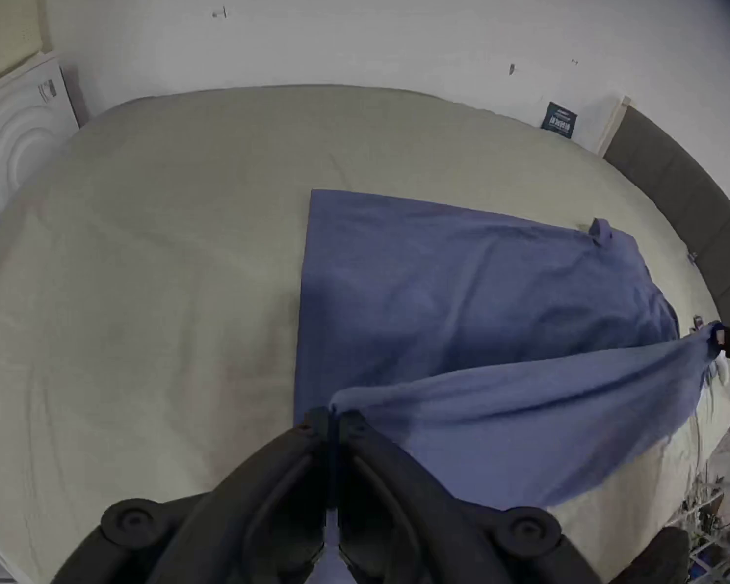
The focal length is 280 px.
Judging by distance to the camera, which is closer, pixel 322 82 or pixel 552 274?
pixel 552 274

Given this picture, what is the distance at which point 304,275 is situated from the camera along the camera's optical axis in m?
0.239

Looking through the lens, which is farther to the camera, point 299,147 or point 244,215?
point 299,147

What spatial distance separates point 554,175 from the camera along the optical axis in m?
0.522

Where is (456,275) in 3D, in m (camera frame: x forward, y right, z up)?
(0.257, 0.087, 0.016)

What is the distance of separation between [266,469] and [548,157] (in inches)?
33.70

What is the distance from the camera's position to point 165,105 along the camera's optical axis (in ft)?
1.732

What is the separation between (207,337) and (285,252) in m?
0.107

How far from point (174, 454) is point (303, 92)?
0.827 m

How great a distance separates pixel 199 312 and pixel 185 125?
48.4 centimetres

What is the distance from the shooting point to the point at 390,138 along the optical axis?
454 mm

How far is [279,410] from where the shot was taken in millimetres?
176

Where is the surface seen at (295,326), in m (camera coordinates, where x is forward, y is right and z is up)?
(0.214, -0.055, -0.027)

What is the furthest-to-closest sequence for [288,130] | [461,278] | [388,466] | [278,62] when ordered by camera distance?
[278,62] → [288,130] → [461,278] → [388,466]

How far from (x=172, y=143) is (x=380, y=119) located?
1.362 ft

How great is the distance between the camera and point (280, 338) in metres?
0.206

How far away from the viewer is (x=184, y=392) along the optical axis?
16.8 cm

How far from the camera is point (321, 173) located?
0.344 meters

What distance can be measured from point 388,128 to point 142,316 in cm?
51.1

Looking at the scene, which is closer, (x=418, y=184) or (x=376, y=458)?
(x=376, y=458)

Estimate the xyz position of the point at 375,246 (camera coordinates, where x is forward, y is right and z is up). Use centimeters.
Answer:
(26.6, 1.0, 4.4)

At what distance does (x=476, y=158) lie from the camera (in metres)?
0.465

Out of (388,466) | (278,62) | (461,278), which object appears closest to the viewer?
(388,466)
